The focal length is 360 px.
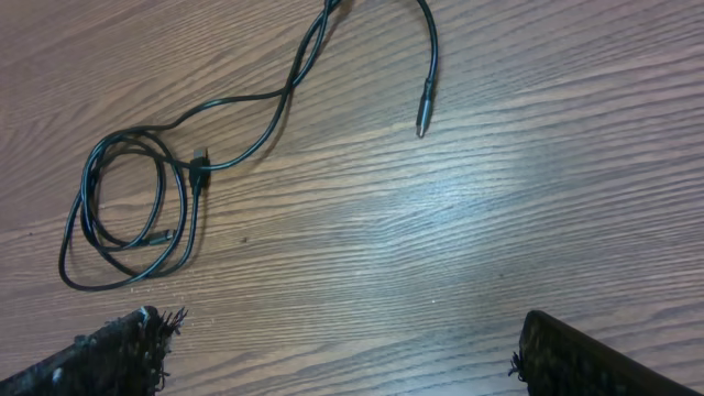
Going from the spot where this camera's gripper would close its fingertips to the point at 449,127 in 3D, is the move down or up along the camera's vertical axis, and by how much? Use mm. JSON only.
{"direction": "up", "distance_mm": 89}

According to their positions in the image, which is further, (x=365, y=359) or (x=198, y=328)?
(x=198, y=328)

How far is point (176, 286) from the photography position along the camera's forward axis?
0.335m

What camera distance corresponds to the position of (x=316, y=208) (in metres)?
0.303

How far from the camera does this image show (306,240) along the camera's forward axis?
30.3 centimetres

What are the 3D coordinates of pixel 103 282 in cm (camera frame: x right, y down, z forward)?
(-25.0, 8.8, 36.2)

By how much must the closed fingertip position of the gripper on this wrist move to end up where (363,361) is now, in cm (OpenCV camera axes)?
(1.2, 9.4, 18.3)

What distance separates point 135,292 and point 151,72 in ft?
0.746

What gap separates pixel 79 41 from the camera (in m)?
0.412

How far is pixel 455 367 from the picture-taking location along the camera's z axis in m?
0.258

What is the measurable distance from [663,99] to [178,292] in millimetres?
415

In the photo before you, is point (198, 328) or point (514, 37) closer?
point (514, 37)

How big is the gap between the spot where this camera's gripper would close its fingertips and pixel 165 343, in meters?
0.051

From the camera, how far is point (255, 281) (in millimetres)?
312

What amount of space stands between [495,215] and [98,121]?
1.364ft

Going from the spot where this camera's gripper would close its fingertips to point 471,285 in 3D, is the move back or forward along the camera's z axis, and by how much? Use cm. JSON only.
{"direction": "forward", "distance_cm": 16.6}

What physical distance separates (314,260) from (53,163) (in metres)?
0.337

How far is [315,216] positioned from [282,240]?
37mm

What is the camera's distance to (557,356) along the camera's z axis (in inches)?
3.11

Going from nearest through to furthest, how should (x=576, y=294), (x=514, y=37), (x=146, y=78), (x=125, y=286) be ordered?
(x=576, y=294)
(x=514, y=37)
(x=125, y=286)
(x=146, y=78)

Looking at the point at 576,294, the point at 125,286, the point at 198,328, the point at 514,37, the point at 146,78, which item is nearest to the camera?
the point at 576,294

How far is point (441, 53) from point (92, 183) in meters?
0.371

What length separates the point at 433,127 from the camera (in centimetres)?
28.2

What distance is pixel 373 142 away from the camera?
0.295 meters

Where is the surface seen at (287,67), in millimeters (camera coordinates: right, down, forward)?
(-56, -118, 327)

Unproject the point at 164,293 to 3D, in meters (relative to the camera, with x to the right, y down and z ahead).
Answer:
(-0.176, 0.093, 0.339)

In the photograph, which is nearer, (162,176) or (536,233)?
(536,233)
